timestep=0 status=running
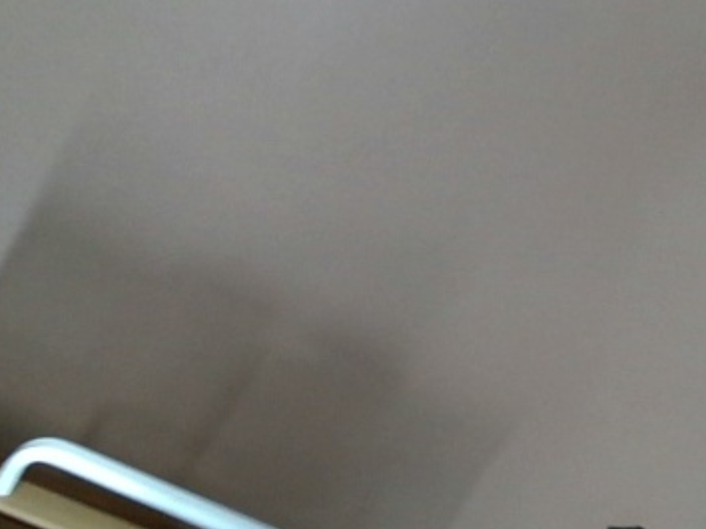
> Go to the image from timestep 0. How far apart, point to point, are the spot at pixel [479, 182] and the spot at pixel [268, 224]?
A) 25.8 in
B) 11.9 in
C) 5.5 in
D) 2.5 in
C
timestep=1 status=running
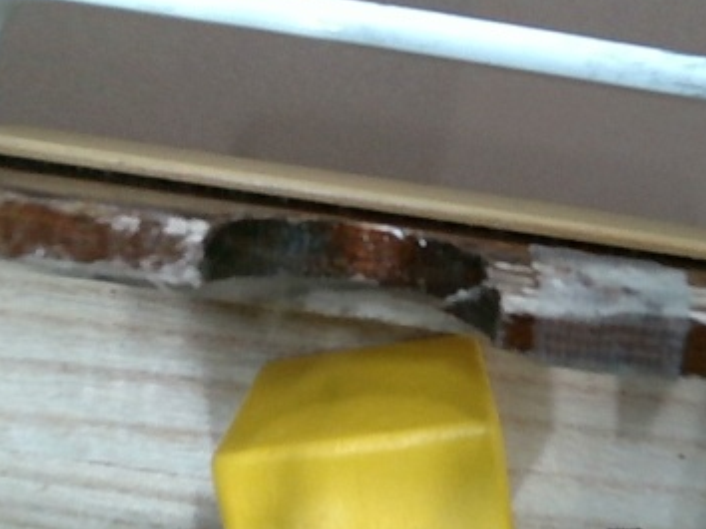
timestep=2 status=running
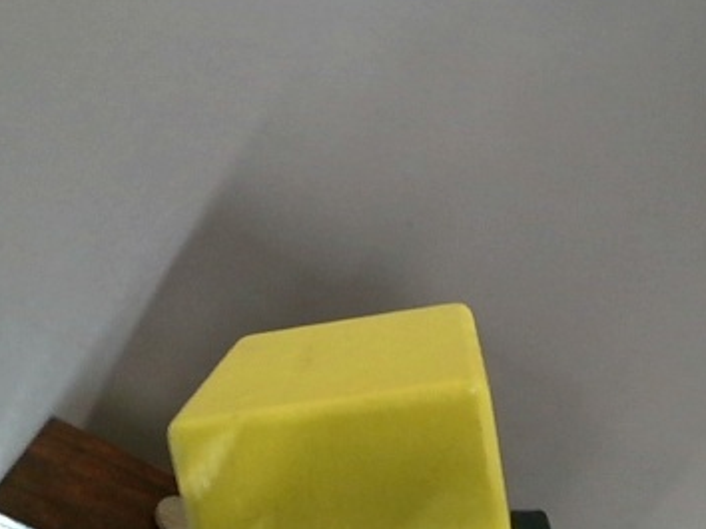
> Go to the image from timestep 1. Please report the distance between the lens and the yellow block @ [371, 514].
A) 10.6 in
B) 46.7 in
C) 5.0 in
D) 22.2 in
C
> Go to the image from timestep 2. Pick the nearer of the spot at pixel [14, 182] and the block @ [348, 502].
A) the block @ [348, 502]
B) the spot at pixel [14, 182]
A
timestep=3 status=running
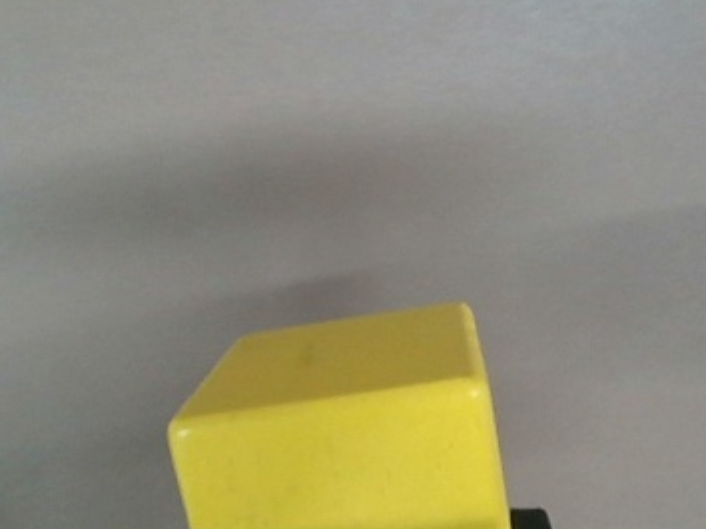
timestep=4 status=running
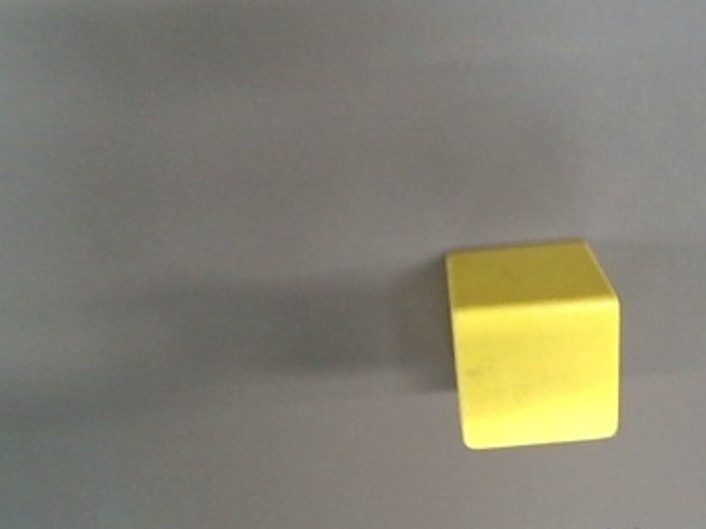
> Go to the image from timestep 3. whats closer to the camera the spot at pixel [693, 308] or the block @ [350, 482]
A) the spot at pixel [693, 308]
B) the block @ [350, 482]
B
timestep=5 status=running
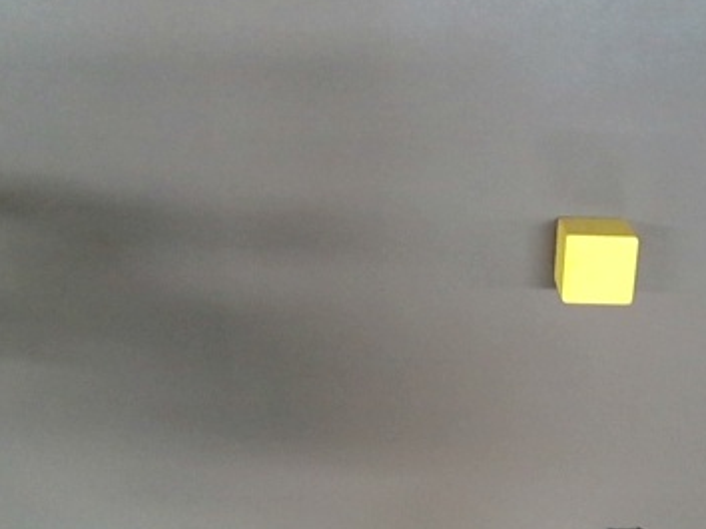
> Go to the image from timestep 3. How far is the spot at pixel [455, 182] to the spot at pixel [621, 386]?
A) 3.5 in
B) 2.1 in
A
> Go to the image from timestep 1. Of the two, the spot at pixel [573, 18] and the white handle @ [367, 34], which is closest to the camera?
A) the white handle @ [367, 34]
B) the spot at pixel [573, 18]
A
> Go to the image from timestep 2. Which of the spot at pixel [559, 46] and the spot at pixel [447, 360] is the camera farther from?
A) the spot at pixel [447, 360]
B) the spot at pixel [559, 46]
B
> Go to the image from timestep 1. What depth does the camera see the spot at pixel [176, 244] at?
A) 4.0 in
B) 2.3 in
A
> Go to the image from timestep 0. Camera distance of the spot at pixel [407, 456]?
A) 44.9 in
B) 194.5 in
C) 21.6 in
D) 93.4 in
C
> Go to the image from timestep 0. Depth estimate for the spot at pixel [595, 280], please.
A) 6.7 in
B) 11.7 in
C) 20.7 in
C
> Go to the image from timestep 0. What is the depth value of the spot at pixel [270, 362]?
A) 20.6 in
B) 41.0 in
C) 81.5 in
A
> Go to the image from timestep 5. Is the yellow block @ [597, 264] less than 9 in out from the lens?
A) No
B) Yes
A
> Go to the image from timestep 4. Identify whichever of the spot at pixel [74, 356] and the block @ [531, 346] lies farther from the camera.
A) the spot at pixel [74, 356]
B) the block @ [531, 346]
A
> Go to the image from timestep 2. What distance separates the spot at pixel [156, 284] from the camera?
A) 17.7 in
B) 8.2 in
A
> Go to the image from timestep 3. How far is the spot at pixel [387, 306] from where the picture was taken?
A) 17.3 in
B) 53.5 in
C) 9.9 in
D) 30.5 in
C
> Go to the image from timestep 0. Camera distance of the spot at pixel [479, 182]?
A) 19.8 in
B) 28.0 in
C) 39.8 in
A
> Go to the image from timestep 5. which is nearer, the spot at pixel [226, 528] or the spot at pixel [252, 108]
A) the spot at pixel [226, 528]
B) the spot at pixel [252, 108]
B
